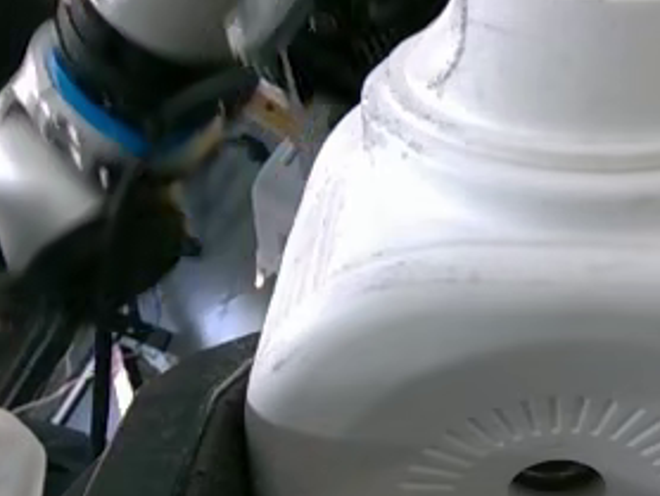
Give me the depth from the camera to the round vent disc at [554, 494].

About 3.3 inches

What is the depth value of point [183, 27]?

About 11.3 inches

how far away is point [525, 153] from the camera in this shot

About 2.7 inches

